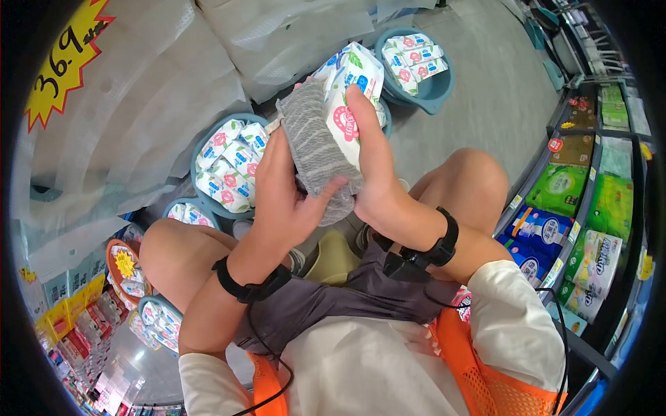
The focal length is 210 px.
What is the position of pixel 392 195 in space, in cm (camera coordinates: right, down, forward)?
(5.3, -1.1, 19.6)

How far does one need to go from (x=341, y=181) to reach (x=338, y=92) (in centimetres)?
8.4

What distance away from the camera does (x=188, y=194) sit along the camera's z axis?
648 millimetres

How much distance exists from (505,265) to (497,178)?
0.134m

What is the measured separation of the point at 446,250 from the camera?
225mm

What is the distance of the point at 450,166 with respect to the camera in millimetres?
320

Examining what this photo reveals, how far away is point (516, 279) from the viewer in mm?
191

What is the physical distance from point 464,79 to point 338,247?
0.929 metres

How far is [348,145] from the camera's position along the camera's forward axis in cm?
17.6

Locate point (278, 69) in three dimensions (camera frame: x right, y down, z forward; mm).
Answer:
(-118, -285, 361)

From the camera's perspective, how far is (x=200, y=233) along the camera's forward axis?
30.2 cm

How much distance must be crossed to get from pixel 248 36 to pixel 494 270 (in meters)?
0.464

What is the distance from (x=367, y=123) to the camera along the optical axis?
0.583 ft

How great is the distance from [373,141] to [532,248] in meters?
0.847

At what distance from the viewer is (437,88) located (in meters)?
0.581

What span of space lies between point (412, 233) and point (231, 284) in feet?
0.727

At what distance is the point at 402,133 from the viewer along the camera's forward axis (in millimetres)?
732

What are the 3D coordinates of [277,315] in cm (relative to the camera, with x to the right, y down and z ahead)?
(-11.1, 20.7, 36.0)
